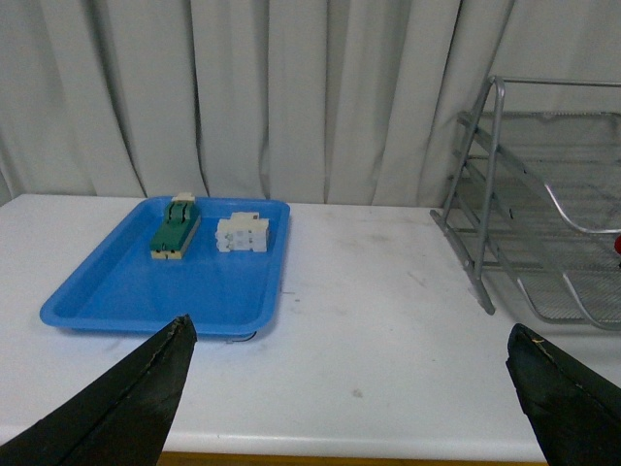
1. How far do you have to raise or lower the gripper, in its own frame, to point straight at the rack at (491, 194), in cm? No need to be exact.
Down: 12 centimeters.
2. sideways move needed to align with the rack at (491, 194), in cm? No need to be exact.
Right: 22 centimeters.
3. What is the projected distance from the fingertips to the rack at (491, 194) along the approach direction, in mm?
364 millimeters.
